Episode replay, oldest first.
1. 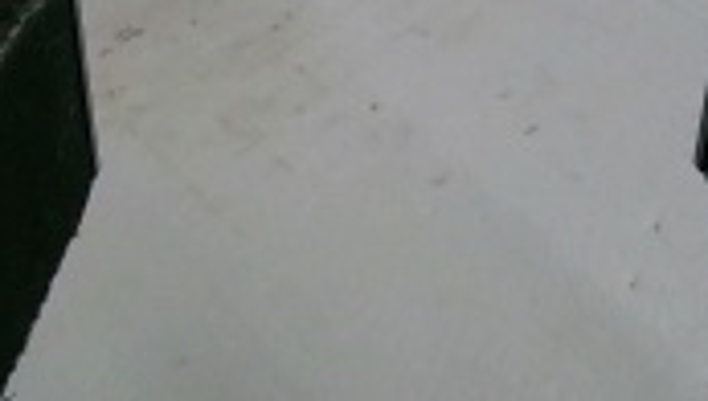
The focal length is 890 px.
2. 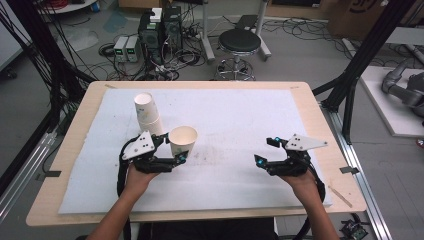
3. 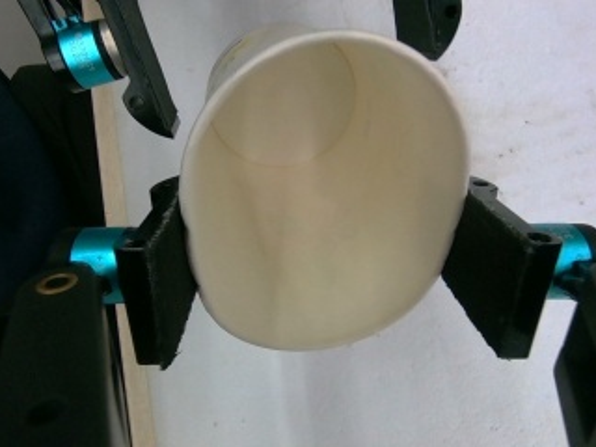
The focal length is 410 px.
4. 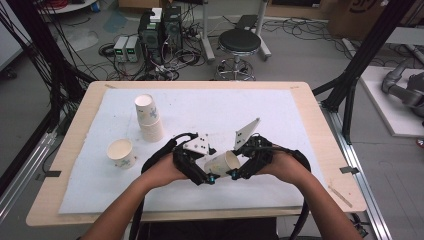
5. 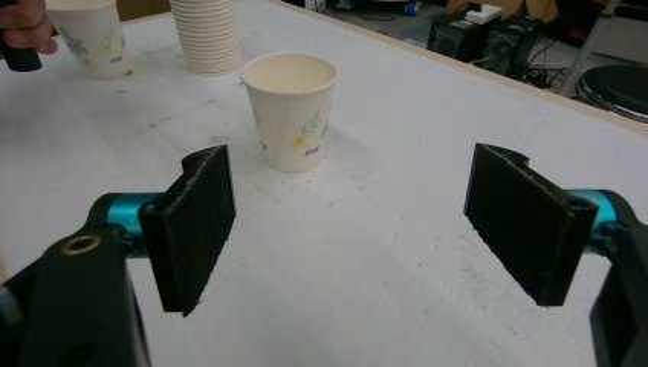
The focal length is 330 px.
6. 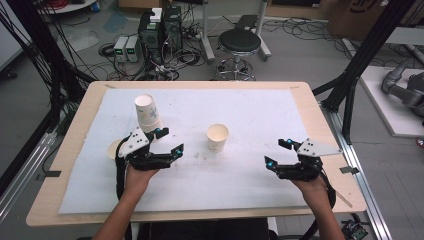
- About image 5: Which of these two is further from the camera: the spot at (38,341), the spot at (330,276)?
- the spot at (330,276)
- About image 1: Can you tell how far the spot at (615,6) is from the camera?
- 0.283 m
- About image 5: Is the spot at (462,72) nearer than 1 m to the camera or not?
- yes
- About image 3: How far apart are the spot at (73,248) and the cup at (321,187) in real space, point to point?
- 0.078 m
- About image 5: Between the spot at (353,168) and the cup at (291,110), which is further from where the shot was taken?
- the spot at (353,168)
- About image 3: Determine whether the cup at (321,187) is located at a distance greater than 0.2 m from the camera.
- no
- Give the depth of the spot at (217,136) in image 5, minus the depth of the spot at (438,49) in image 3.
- 0.210 m
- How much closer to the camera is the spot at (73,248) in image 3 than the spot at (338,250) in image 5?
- 0.156 m
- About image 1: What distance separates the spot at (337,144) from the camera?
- 0.246 m
